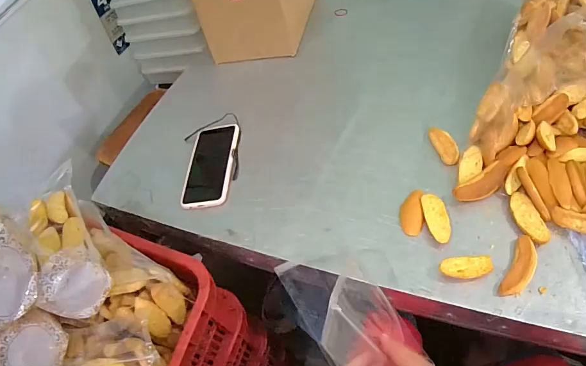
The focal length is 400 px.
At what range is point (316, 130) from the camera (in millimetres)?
701

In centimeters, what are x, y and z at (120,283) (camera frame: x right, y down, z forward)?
(-23.8, 12.1, 48.3)

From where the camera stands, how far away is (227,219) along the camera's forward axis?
0.62 m

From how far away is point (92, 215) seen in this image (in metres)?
0.61

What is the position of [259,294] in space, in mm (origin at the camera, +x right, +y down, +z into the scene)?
(-88, 268, 943)

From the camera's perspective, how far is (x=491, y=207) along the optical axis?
1.725 ft

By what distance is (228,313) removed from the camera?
0.64 metres

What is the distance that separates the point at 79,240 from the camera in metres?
0.47

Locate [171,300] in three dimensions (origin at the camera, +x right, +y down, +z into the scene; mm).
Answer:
(-173, 152, 508)

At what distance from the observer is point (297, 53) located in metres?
0.85

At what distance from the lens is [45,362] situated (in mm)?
404

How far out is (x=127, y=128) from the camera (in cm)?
111.2
